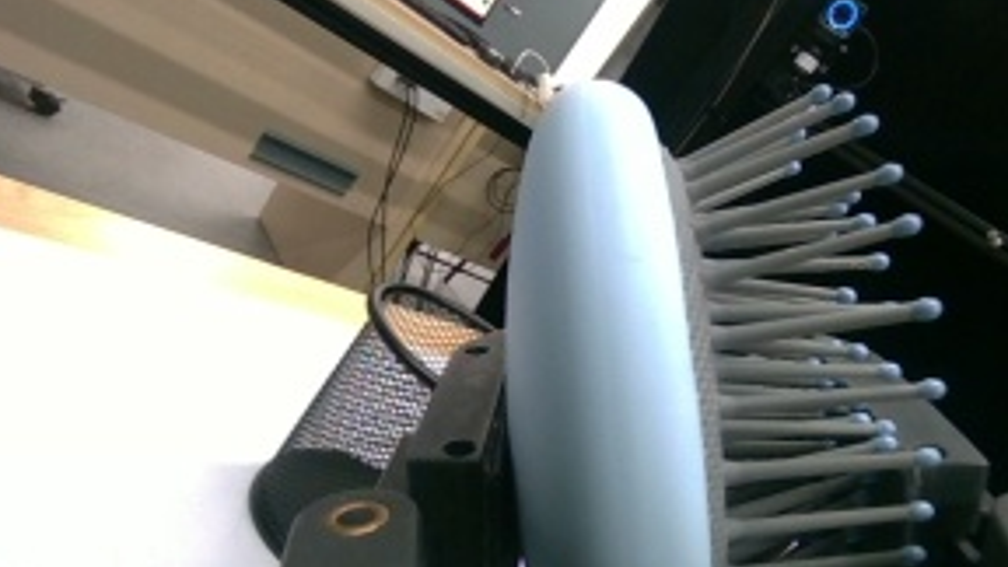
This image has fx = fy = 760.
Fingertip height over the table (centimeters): 17.2
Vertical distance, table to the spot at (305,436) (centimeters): 4.0
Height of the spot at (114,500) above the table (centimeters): 0.0
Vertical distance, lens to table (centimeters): 20.1
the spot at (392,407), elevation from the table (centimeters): 7.8
